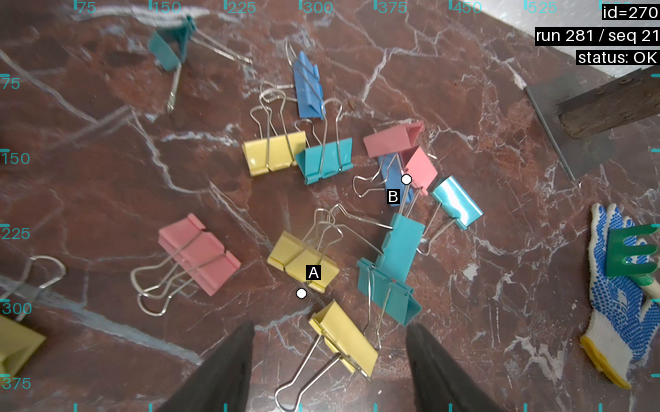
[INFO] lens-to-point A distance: 18.6 centimetres.
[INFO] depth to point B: 21.1 centimetres.
